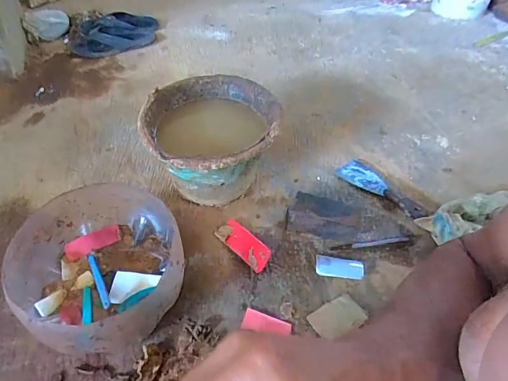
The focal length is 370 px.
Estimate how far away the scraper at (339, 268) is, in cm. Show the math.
Edges: (315, 264), (364, 271)
Real size parallel to the image plane ≈ 8.3 cm
Apparent size = √((364 − 315)² + (271 − 264)²) = 49 px
Distance from the camera = focal length × real size / apparent size = 370 × 8.3 / 49 = 62.7 cm
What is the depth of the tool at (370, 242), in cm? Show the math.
Edges: (330, 249), (411, 238)
Real size parallel to the image plane ≈ 14.5 cm
Apparent size = √((411 − 330)² + (249 − 238)²) = 82 px
Distance from the camera = focal length × real size / apparent size = 370 × 14.5 / 82 = 65.4 cm
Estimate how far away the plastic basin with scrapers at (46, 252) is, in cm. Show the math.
Edges: (1, 267), (185, 267)
Real size parallel to the image plane ≈ 28.6 cm
Apparent size = 185 − 1 = 184 px
Distance from the camera = focal length × real size / apparent size = 370 × 28.6 / 184 = 57.5 cm
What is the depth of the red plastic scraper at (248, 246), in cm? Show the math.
Edges: (226, 223), (268, 261)
Real size parallel to the image plane ≈ 10.1 cm
Apparent size = √((268 − 226)² + (261 − 223)²) = 57 px
Distance from the camera = focal length × real size / apparent size = 370 × 10.1 / 57 = 65.6 cm
